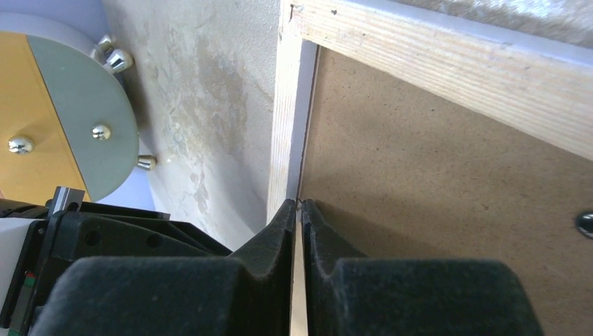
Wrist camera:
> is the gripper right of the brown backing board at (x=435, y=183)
no
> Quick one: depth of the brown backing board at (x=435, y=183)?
10 centimeters
